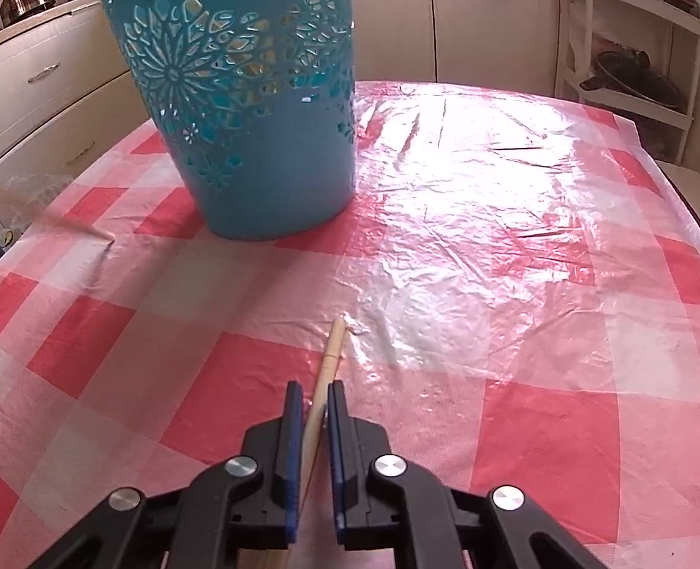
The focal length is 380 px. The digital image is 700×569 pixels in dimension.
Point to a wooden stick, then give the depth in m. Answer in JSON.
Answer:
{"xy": [326, 370], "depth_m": 0.136}

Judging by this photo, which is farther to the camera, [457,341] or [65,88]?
[65,88]

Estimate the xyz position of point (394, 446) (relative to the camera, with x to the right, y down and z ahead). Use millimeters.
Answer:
(15, 52, 112)

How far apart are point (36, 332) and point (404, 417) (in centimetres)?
20.4

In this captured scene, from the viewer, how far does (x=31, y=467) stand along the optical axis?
0.10m

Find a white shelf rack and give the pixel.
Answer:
[629, 46]

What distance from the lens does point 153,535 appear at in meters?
0.06

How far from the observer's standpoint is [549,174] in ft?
0.71

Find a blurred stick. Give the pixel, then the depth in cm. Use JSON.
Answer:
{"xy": [93, 232], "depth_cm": 22.5}

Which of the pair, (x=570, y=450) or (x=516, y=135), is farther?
(x=516, y=135)

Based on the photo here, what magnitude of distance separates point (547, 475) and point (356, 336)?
0.09 meters

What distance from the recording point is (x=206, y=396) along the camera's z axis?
0.13 metres

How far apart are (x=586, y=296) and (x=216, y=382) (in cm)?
16.3

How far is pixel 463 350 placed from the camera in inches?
5.36

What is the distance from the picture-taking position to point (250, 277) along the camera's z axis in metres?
0.18

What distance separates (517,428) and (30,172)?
126.9 cm

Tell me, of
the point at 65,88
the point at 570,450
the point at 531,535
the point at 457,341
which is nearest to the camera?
the point at 531,535

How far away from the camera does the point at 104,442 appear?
116 mm

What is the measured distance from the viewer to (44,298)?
0.594ft

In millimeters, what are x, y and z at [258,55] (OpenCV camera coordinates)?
(-33, -89, 123)

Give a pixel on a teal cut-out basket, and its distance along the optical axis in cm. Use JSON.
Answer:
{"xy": [244, 77], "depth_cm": 12.8}

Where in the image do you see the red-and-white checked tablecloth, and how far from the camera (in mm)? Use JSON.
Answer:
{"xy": [531, 272], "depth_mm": 160}
